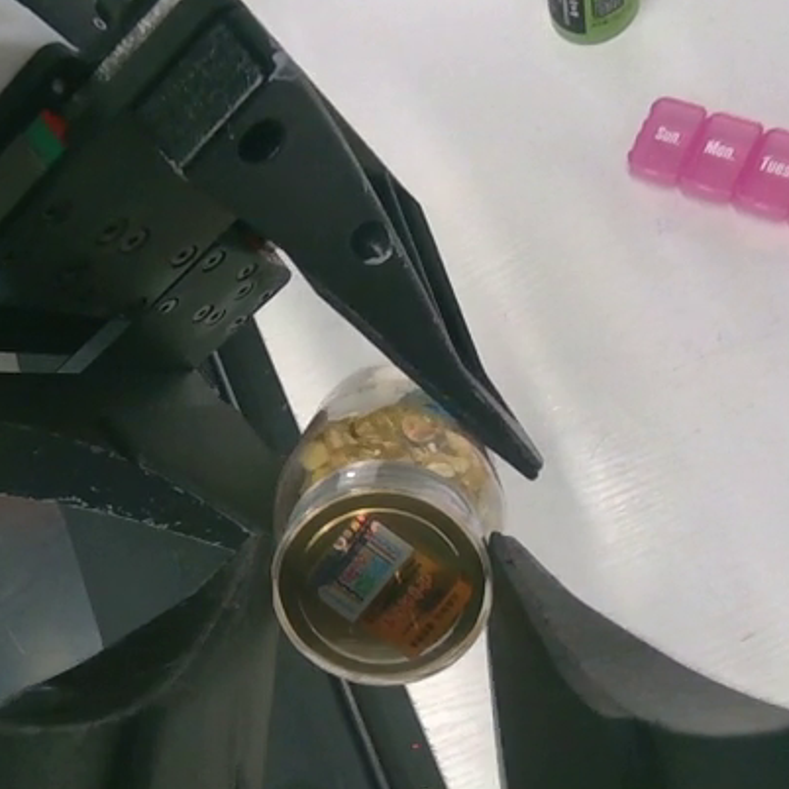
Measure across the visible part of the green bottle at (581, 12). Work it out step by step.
True size ≈ 4.7 cm
Opposite edges: (552, 12), (636, 12)
Size in the image = 636 − 552 = 84 px
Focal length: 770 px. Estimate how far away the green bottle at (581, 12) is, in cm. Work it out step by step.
Depth = focal length × true size / size in the image = 770 × 4.7 / 84 = 43.1 cm
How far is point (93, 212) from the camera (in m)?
0.12
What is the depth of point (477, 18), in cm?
45.1
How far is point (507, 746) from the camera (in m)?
0.12
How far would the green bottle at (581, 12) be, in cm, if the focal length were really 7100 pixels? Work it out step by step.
Depth = focal length × true size / size in the image = 7100 × 4.7 / 84 = 397.3 cm
